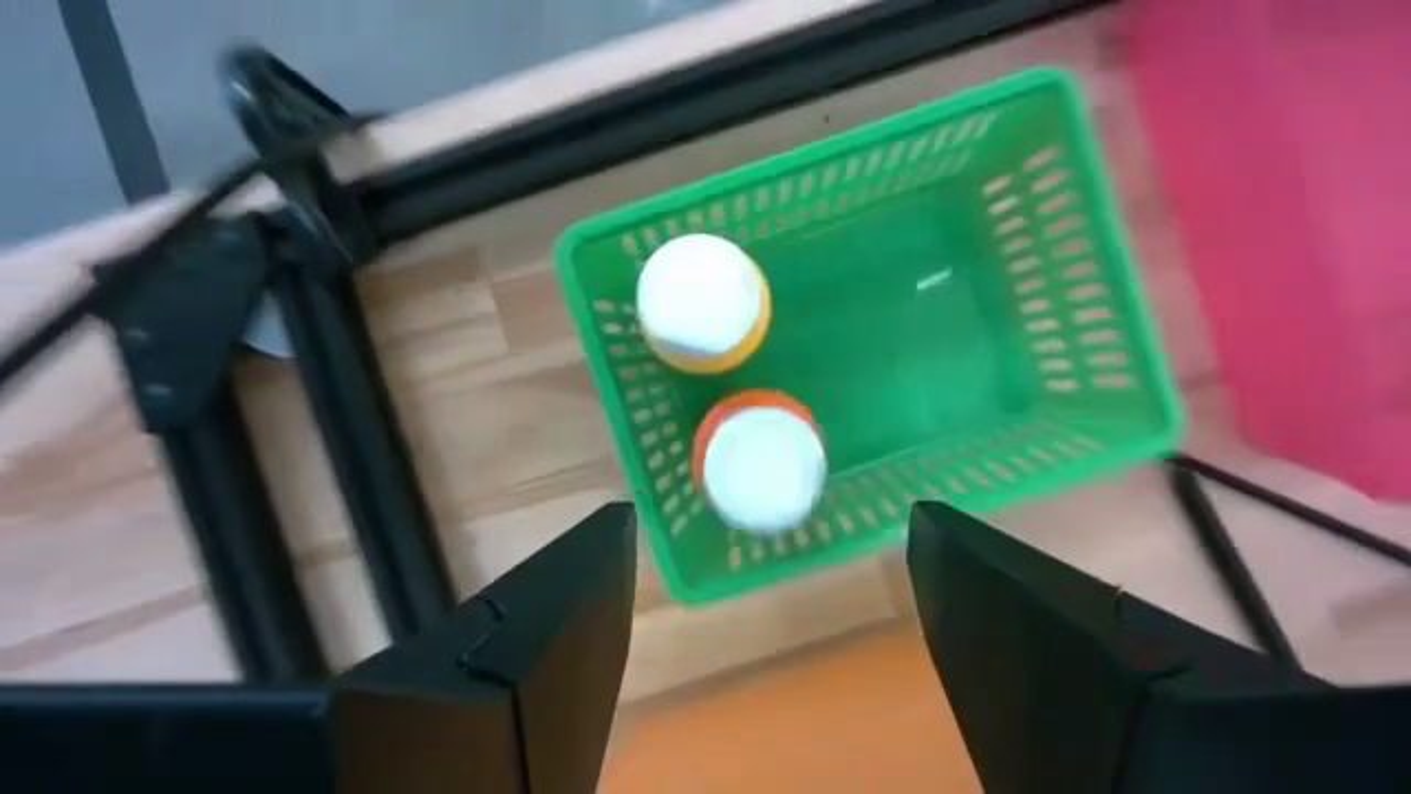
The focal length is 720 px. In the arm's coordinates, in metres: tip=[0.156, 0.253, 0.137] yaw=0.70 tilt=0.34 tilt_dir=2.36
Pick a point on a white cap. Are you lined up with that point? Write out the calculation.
White cap: pixel (766, 459)
Going straight down, the gripper lands at: (766, 491)
Gap right in the image ≈ -0.001 m
Gap up in the image ≈ 0.007 m
Image right, in the arm's axes = (cos(yaw), sin(yaw)) = (cos(0.70), sin(0.70)) = (0.765, 0.644)
Image up, in the arm's axes = (-sin(yaw), cos(yaw)) = (-0.644, 0.765)
Move = gap right × image right + gap up × image up = -0.001 × (0.765, 0.644) + 0.007 × (-0.644, 0.765) = (-0.005, 0.005) m
Target = tip + move = (0.156, 0.253) + (-0.005, 0.005) = (0.151, 0.258) m
Distance to move = √((-0.005)² + 0.005²) = 0.007 m
Lined up (within 0.02 m)? 0.007 < 0.02, so yes
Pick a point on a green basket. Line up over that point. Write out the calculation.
Green basket: pixel (962, 349)
Going straight down, the gripper lands at: (766, 491)
Gap right in the image ≈ 0.072 m
Gap up in the image ≈ 0.037 m
Image right, in the arm's axes = (cos(yaw), sin(yaw)) = (cos(0.70), sin(0.70)) = (0.765, 0.644)
Image up, in the arm's axes = (-sin(yaw), cos(yaw)) = (-0.644, 0.765)
Move = gap right × image right + gap up × image up = 0.072 × (0.765, 0.644) + 0.037 × (-0.644, 0.765) = (0.031, 0.075) m
Target = tip + move = (0.156, 0.253) + (0.031, 0.075) = (0.187, 0.328) m
Distance to move = √(0.031² + 0.075²) = 0.081 m
Lined up to begin with (within 0.02 m)? 0.081 ≥ 0.02, so no
